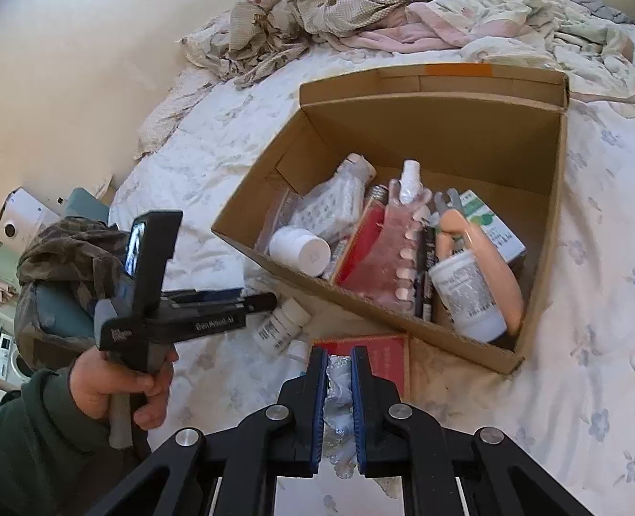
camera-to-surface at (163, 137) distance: 114.6 centimetres
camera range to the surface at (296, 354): 26.9 centimetres
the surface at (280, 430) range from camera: 6.7 centimetres
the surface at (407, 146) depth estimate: 28.6 centimetres
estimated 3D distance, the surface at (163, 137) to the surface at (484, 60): 130.1 centimetres
